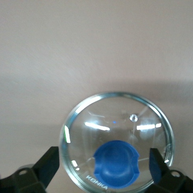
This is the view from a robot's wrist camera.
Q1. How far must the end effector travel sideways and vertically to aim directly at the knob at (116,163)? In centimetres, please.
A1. 1.3 cm right; 1.6 cm down

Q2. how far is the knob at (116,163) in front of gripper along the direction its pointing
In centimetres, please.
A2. Roughly 1.6 cm

